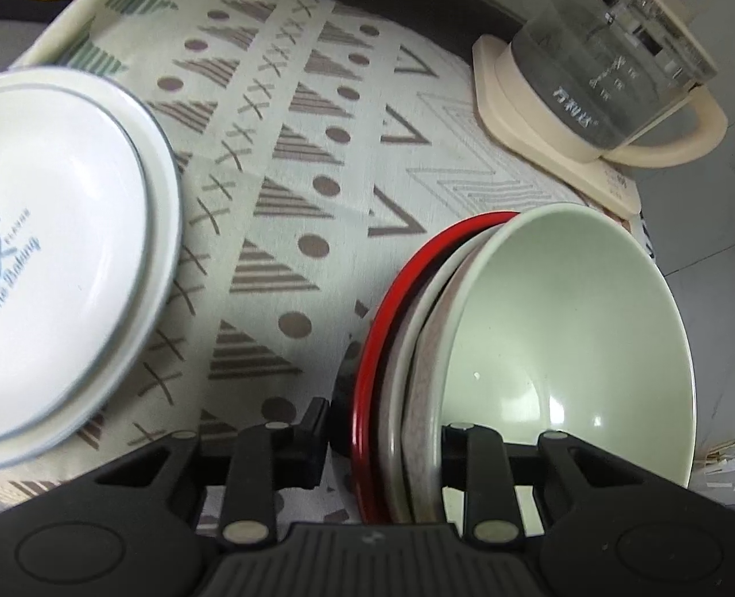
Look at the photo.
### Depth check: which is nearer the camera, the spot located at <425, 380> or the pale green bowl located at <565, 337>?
The spot located at <425, 380>

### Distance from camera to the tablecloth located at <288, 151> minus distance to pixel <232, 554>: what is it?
200 mm

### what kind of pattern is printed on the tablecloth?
triangles, dots, crosses and zigzags

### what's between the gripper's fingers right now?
the edge of the stacked bowls

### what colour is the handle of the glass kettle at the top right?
the kettle's handle is cream.

